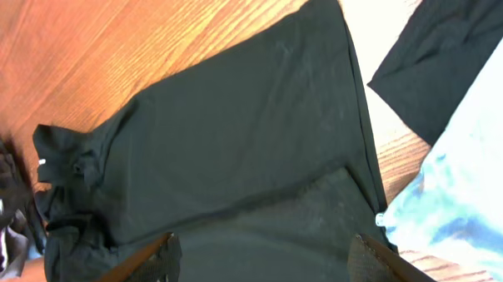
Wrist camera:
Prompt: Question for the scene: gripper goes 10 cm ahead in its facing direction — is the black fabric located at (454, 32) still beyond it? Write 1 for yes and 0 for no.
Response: 1

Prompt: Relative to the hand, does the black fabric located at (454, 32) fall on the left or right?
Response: right

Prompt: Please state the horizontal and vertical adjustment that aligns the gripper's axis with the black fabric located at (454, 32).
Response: right: 14.0 cm / up: 6.8 cm

